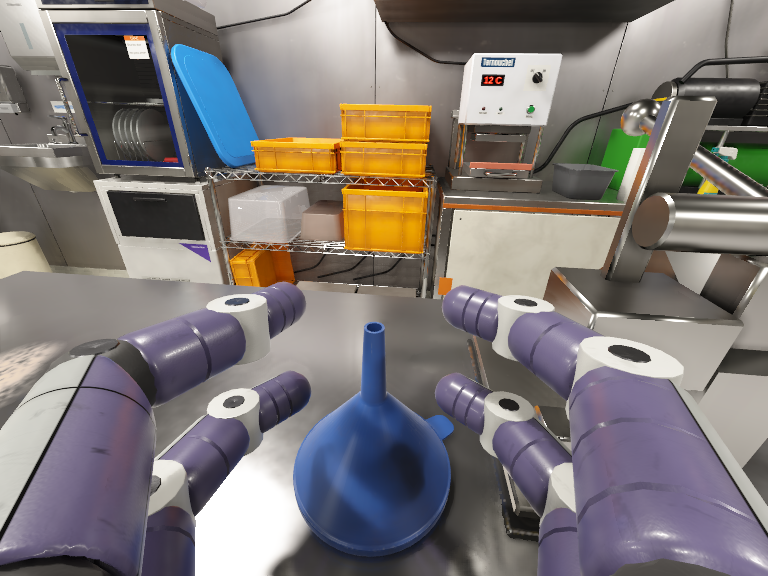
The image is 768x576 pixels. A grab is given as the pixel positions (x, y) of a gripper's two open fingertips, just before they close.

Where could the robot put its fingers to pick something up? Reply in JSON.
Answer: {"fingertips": [[349, 373], [398, 375]]}

